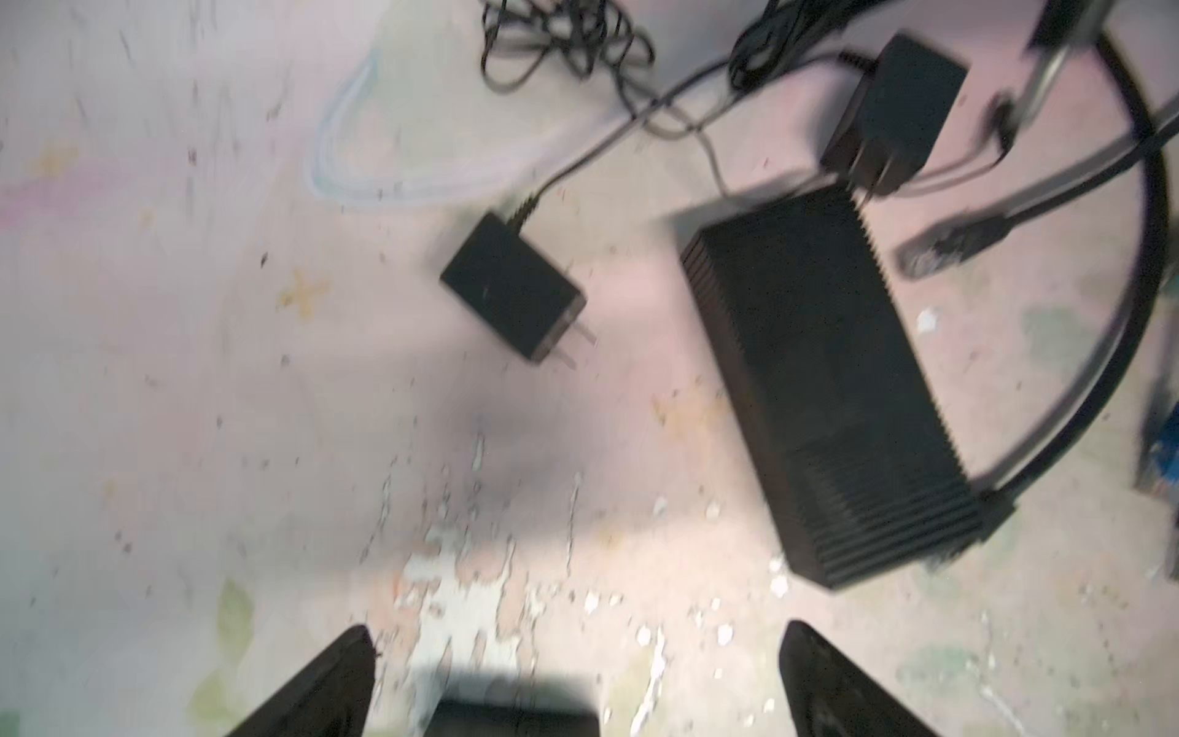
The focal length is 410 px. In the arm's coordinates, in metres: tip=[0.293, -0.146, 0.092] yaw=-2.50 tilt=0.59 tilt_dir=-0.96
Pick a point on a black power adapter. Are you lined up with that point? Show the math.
Black power adapter: at (902, 101)
Where the gripper would land: (564, 556)
Offset right in the picture ≈ 0.141 m
Offset up in the picture ≈ 0.178 m
Picture right, in the arm's axes = (cos(yaw), sin(yaw)) = (cos(-2.50), sin(-2.50)) = (-0.801, -0.598)
Picture up, in the arm's axes = (-sin(yaw), cos(yaw)) = (0.598, -0.801)
Move = offset right × picture right + offset up × picture up = 0.141 × (-0.801, -0.598) + 0.178 × (0.598, -0.801) = (-0.006, -0.227) m
New position = tip + move = (0.293, -0.146) + (-0.006, -0.227) = (0.287, -0.373) m
Length of the move = √((-0.006)² + (-0.227)²) = 0.227 m
Lined up (within 0.02 m)? 0.227 ≥ 0.02, so no
